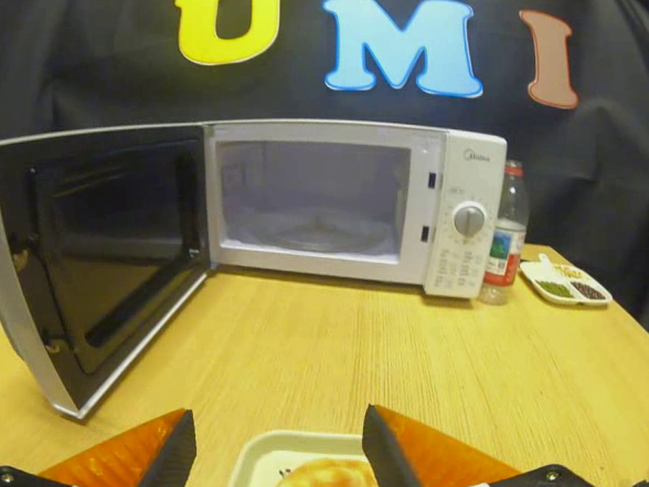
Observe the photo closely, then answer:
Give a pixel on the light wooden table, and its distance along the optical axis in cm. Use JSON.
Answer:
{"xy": [338, 359], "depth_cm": 32.9}

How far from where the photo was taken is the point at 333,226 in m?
0.568

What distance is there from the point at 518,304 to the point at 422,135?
0.964 ft

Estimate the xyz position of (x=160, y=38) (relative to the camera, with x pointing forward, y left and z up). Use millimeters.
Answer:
(737, 403, 639)

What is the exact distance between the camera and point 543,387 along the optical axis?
0.930 feet

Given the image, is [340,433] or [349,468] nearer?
[349,468]

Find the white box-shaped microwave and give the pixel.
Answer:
(354, 203)

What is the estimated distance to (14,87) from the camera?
0.637 meters

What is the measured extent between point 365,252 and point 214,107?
1.909ft

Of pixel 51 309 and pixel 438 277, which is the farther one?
pixel 438 277

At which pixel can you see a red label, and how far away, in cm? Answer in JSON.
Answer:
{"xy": [507, 236], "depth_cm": 43.4}

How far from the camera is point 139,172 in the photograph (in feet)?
1.004

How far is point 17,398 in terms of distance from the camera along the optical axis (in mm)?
209

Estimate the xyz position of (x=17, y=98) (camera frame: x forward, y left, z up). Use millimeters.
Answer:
(659, 835, 507)

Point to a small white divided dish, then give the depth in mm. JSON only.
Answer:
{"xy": [566, 284], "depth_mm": 500}

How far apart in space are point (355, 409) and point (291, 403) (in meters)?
0.052

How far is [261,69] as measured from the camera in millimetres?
748

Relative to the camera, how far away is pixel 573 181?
691mm

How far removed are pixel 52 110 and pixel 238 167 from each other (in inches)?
33.53

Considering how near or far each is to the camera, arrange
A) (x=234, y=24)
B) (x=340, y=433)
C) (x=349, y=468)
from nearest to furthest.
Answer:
(x=349, y=468)
(x=340, y=433)
(x=234, y=24)

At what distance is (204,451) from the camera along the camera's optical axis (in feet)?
0.670
